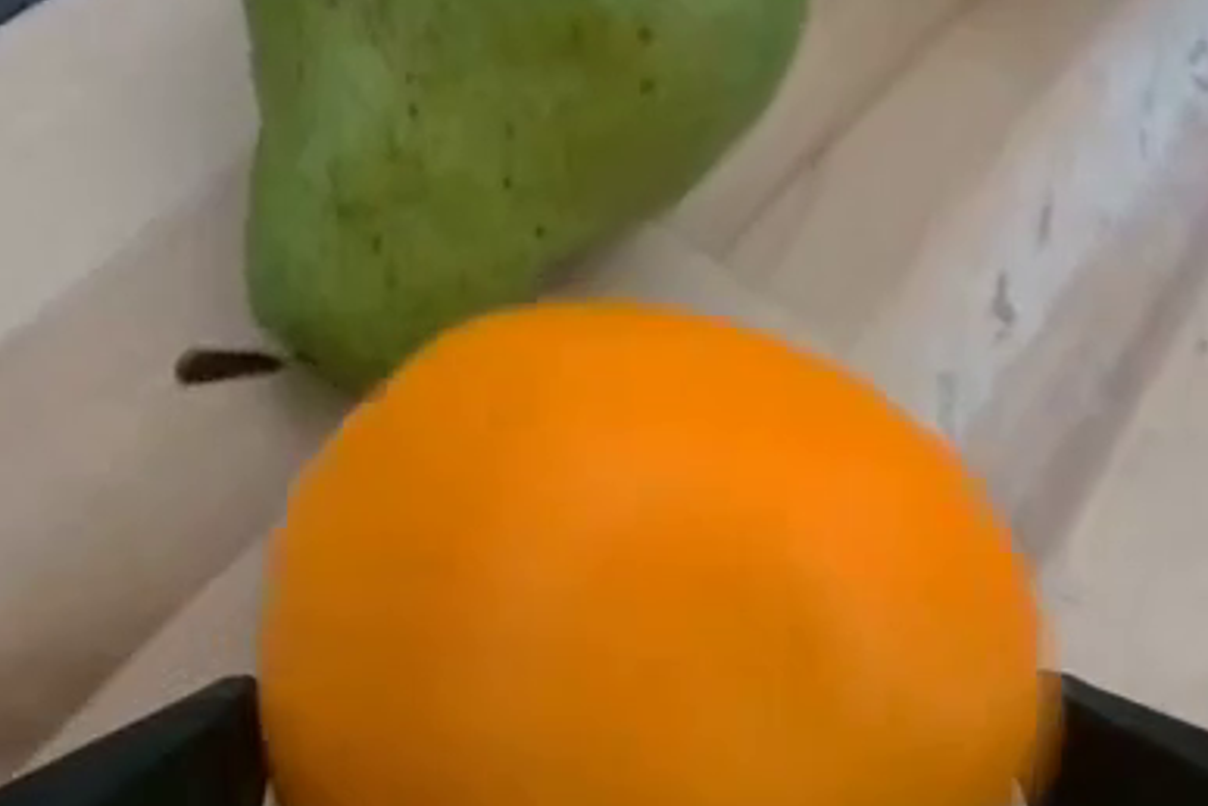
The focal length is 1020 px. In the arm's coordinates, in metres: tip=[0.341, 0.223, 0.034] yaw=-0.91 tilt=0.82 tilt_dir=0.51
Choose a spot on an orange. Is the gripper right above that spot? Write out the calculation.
Orange: pixel (647, 682)
Where the gripper would land: (641, 719)
Error right in the picture ≈ -0.008 m
Error up in the picture ≈ -0.007 m (measured parallel to the ground, though from here the point appears above the landing spot)
Picture right, in the arm's axes = (cos(yaw), sin(yaw)) = (cos(-0.91), sin(-0.91)) = (0.614, -0.790)
Picture up, in the arm's axes = (-sin(yaw), cos(yaw)) = (0.790, 0.614)
Move = error right × picture right + error up × picture up = -0.008 × (0.614, -0.790) + (-0.007) × (0.790, 0.614) = (-0.010, 0.002) m
New position = tip + move = (0.341, 0.223) + (-0.010, 0.002) = (0.331, 0.225) m
Distance to move = √((-0.010)² + 0.002²) = 0.010 m
Lined up (within 0.02 m)? 0.010 < 0.02, so yes
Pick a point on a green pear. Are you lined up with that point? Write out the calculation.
Green pear: pixel (507, 135)
Where the gripper would land: (641, 719)
Error right in the picture ≈ -0.017 m
Error up in the picture ≈ 0.064 m
Picture right, in the arm's axes = (cos(yaw), sin(yaw)) = (cos(-0.91), sin(-0.91)) = (0.614, -0.790)
Picture up, in the arm's axes = (-sin(yaw), cos(yaw)) = (0.790, 0.614)
Move = error right × picture right + error up × picture up = -0.017 × (0.614, -0.790) + 0.064 × (0.790, 0.614) = (0.040, 0.053) m
New position = tip + move = (0.341, 0.223) + (0.040, 0.053) = (0.381, 0.276) m
Distance to move = √(0.040² + 0.053²) = 0.066 m
Lined up (within 0.02 m)? 0.066 ≥ 0.02, so no
